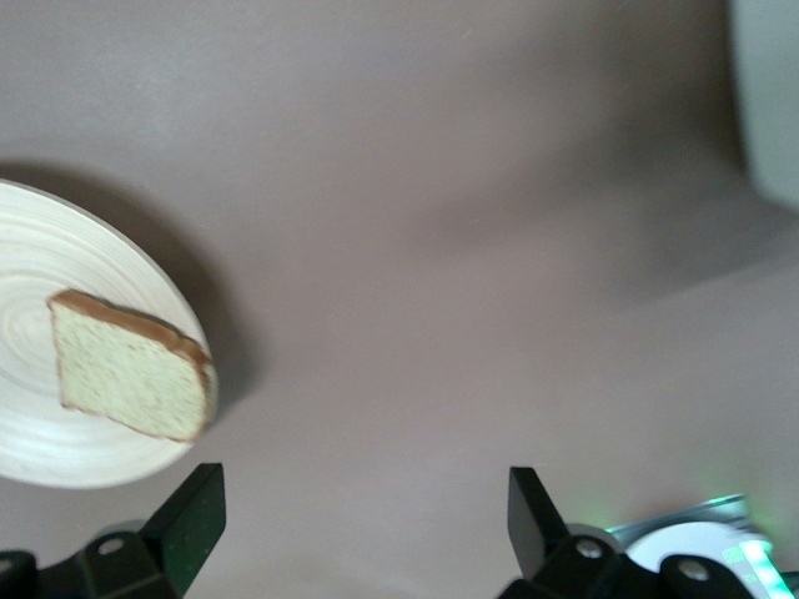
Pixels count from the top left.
How close are the fingertips to the bread at (129, 368), distance-wise?
32.4 centimetres

Is the target, the plate at (56, 248), left or right of where the fingers are?
left

How far forward of the tool tip is the plate at (56, 248), along the tool axis?
21.4 centimetres

